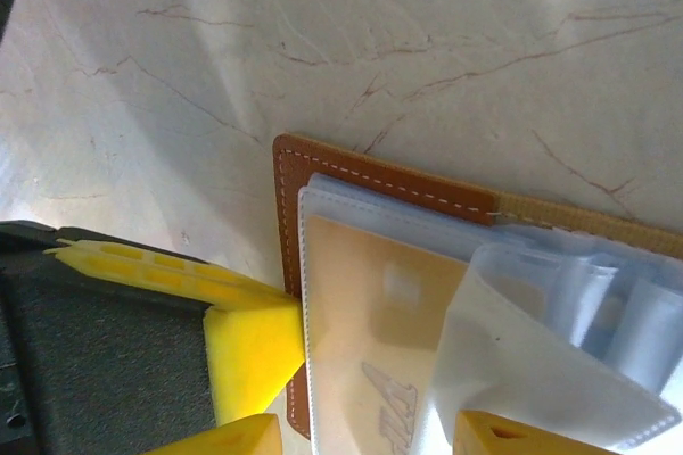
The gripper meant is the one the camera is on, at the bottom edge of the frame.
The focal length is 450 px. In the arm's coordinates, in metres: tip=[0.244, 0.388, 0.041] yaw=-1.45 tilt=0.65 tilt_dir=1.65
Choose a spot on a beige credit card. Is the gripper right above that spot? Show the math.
Beige credit card: pixel (376, 358)
Where the gripper would land: (406, 396)
Gap right in the picture ≈ -0.008 m
Gap up in the picture ≈ 0.007 m
Picture right, in the arm's axes = (cos(yaw), sin(yaw)) = (cos(-1.45), sin(-1.45)) = (0.121, -0.993)
Picture up, in the arm's axes = (-sin(yaw), cos(yaw)) = (0.993, 0.121)
Move = gap right × picture right + gap up × picture up = -0.008 × (0.121, -0.993) + 0.007 × (0.993, 0.121) = (0.006, 0.009) m
Target = tip + move = (0.244, 0.388) + (0.006, 0.009) = (0.250, 0.397) m
Length of the move = √(0.006² + 0.009²) = 0.011 m
Lined up (within 0.02 m)? 0.011 < 0.02, so yes
